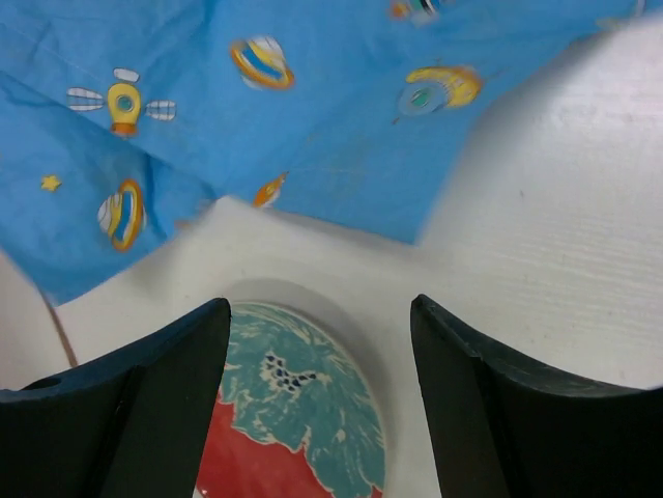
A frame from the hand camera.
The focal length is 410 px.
1. Which is closer: the cloth @ x=311, y=125, the spot at pixel x=639, y=249?
spot at pixel x=639, y=249
2. Which is closer: the spot at pixel x=318, y=354, the spot at pixel x=579, y=242?
spot at pixel x=579, y=242
3. Which is closer: the spot at pixel x=435, y=206, the plate @ x=295, y=415?
spot at pixel x=435, y=206
4. Which is closer: the spot at pixel x=481, y=106, the spot at pixel x=415, y=294?
spot at pixel x=481, y=106
5. distance camera the spot at pixel x=639, y=140
Answer in m.
0.220
